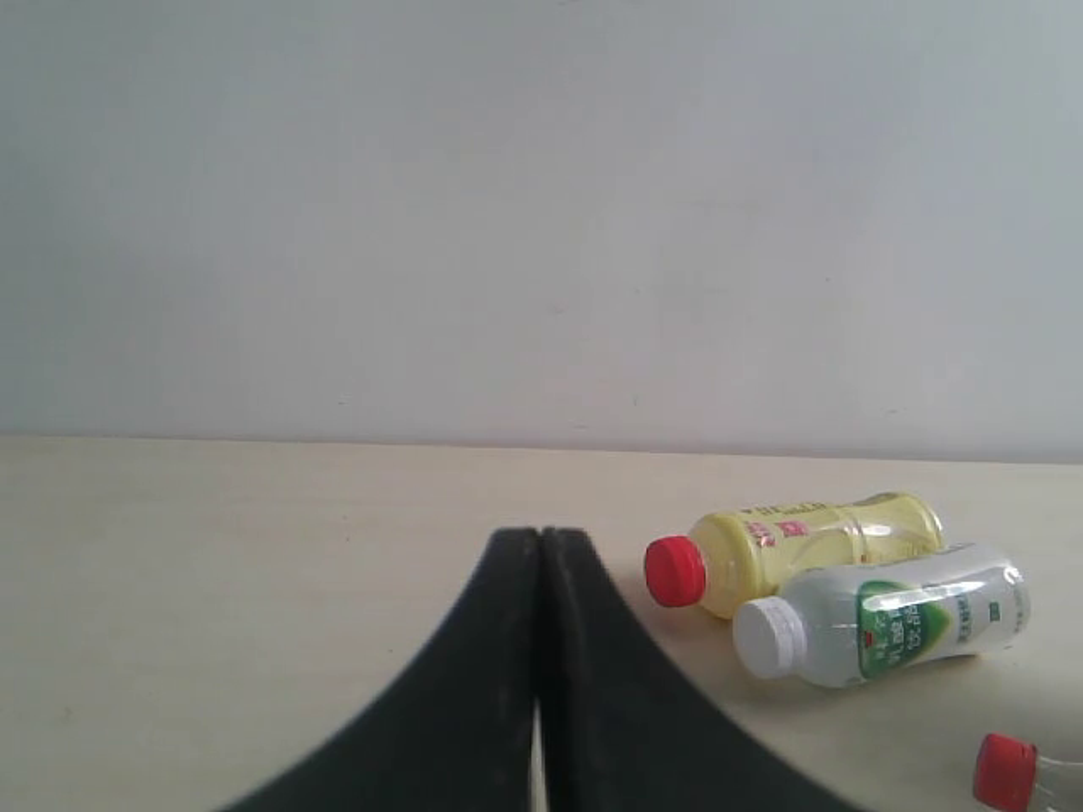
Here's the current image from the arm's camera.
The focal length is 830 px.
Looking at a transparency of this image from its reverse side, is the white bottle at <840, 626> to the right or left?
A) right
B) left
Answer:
B
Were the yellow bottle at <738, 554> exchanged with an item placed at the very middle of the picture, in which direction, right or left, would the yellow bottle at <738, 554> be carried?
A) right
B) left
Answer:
B
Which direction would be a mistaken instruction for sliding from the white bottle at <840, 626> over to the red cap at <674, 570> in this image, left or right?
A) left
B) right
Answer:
B
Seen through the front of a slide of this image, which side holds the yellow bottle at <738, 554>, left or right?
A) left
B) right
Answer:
B
